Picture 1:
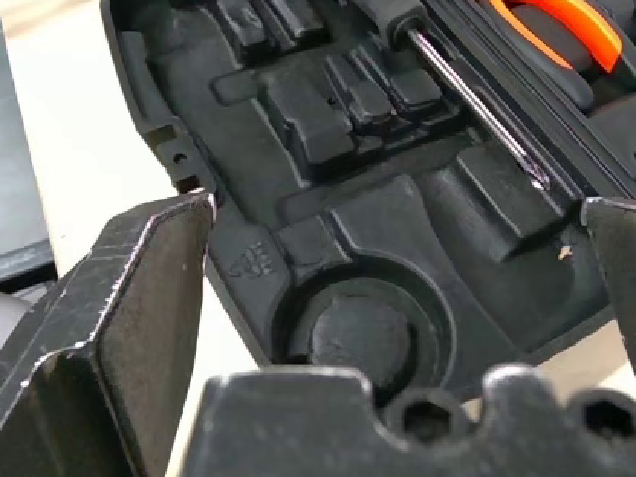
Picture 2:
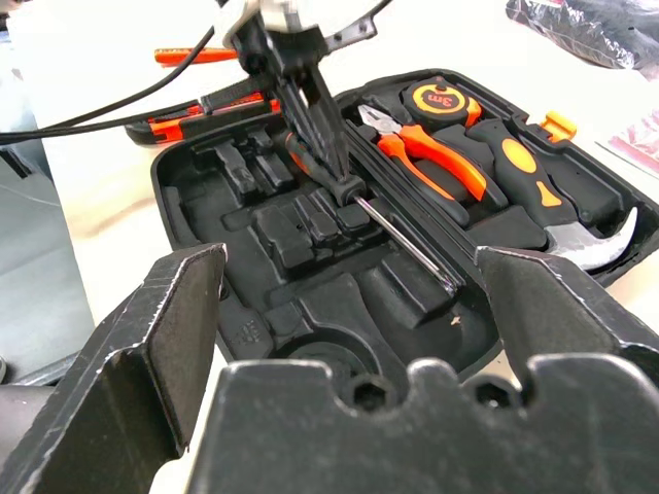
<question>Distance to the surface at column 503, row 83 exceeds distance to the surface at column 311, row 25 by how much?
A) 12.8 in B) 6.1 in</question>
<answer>B)</answer>
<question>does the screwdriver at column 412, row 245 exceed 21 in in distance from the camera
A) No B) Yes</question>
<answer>A)</answer>
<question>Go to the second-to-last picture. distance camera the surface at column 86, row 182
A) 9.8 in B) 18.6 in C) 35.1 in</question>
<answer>A)</answer>
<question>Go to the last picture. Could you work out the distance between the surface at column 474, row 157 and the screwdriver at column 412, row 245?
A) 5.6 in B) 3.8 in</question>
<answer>B)</answer>
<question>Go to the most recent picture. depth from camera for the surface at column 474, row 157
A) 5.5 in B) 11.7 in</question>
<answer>B)</answer>
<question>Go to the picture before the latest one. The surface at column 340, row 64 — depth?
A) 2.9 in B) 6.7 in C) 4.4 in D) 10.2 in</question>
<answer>D)</answer>
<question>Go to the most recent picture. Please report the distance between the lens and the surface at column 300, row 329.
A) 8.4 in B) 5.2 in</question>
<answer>A)</answer>
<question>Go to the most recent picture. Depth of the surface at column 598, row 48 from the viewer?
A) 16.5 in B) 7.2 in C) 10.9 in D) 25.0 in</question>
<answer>A)</answer>
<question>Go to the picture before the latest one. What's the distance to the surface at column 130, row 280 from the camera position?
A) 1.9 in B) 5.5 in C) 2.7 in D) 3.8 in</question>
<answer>C)</answer>
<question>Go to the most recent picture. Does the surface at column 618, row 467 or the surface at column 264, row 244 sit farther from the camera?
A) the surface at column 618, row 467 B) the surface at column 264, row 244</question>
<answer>B)</answer>
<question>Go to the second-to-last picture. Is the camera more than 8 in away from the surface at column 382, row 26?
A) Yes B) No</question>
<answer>A)</answer>
